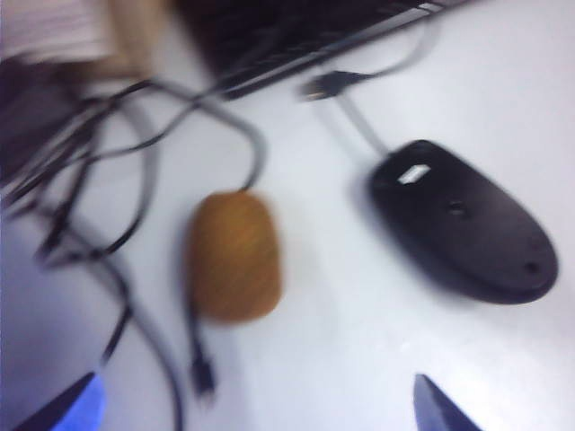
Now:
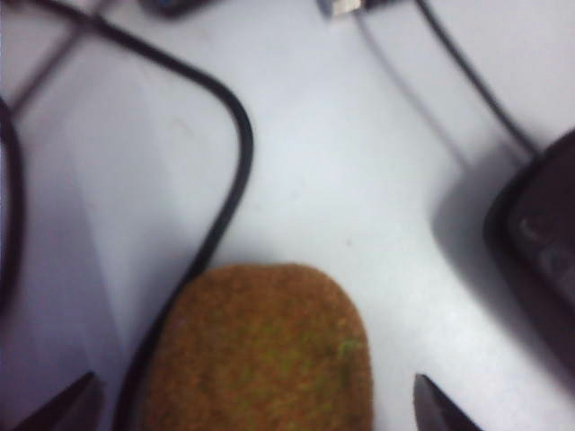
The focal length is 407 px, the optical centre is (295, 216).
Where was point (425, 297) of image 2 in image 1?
[339, 221]
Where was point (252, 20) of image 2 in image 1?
[265, 103]
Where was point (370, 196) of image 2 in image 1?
[315, 177]
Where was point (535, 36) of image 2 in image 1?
[393, 112]
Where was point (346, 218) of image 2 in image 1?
[304, 186]
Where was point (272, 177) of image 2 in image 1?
[271, 168]
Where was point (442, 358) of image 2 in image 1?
[347, 248]
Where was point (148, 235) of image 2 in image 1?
[213, 190]
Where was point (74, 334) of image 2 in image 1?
[175, 231]
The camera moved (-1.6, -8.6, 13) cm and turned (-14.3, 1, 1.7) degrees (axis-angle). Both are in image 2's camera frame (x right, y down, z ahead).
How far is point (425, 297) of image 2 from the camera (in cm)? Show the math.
In image 1: (339, 221)
Lens distortion: small
With the camera's turn undone = (339, 221) rotated by (14.3, -1, -1.7) degrees = (332, 116)
Parallax in y = 116 - 297 = -181 px
Pixels from centre = 116 - 216 = -100 px
Depth = (focal length * move down - pixels from centre * move ahead) / parallax = (407 * (-8.6) - (-100) * 13) / (-181) = (-3500.2 - (-1300)) / (-181) = -2200.2 / (-181) = 12.2 cm
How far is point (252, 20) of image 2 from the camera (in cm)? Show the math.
In image 1: (265, 103)
Lens distortion: small
With the camera's turn undone = (265, 103) rotated by (14.3, -1, -1.7) degrees = (249, -16)
Parallax in y = -16 - 20 = -36 px
Pixels from centre = -16 - 216 = -232 px
Depth = (focal length * move down - pixels from centre * move ahead) / parallax = (407 * (-8.6) - (-232) * 13) / (-36) = (-3500.2 - (-3016)) / (-36) = -484.2 / (-36) = 13.4 cm
